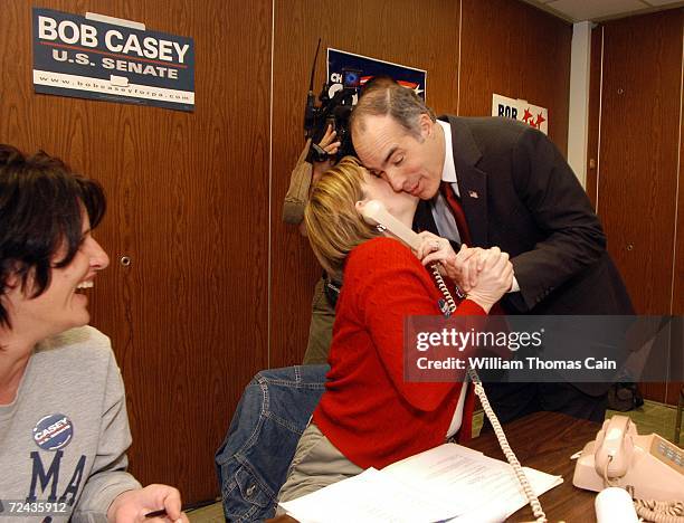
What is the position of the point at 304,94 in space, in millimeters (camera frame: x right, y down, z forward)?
(-183, -815, 3023)

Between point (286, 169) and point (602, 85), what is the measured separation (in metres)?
2.96

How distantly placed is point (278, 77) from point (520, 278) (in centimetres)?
183

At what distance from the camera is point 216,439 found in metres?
2.84

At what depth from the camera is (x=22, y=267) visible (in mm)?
939

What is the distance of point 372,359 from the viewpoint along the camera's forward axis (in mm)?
1264

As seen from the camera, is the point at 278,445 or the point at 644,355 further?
the point at 644,355

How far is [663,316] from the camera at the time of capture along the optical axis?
436 centimetres

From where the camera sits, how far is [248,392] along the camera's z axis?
4.11 ft

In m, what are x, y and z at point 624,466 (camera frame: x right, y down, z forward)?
(0.45, 0.33, 1.00)

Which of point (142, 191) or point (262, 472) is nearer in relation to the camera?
point (262, 472)

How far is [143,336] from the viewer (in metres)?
2.55

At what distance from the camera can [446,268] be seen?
4.74ft

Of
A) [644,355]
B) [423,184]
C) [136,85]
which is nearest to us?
[423,184]

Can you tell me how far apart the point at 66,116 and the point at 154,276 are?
70cm

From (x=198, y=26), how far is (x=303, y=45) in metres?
0.57

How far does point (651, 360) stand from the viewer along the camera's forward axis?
3.48 m

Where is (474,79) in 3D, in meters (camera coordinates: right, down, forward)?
(0.85, -1.17, 3.98)

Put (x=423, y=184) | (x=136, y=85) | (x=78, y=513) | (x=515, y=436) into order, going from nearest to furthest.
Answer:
(x=78, y=513)
(x=515, y=436)
(x=423, y=184)
(x=136, y=85)

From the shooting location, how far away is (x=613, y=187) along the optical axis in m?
4.67

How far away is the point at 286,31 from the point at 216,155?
71 cm

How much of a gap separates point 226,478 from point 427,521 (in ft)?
1.48
